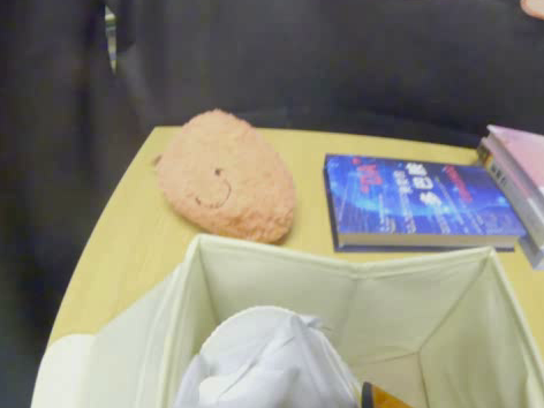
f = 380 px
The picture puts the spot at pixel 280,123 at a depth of 74.8 cm.
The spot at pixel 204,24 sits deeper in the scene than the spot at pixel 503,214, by 17.8 cm.
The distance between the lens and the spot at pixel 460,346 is 22.6 cm.
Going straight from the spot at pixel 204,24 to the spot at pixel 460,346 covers 67.5 cm.
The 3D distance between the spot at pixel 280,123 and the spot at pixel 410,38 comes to 31.6 cm.
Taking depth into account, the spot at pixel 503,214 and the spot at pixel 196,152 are 39.4 cm apart.
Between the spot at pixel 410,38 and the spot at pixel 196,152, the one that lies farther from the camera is the spot at pixel 410,38.
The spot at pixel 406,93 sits 67.9 cm from the camera.
